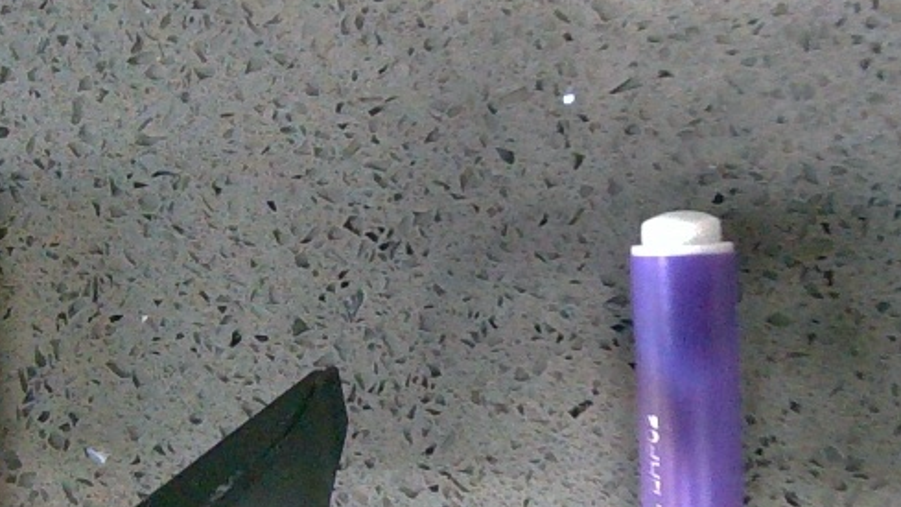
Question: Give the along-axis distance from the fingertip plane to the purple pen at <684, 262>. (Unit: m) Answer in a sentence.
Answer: The fingertips would draw level with the purple pen at <684, 262> after a forward move of 0.016 metres.

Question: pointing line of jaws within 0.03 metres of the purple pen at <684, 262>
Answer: yes

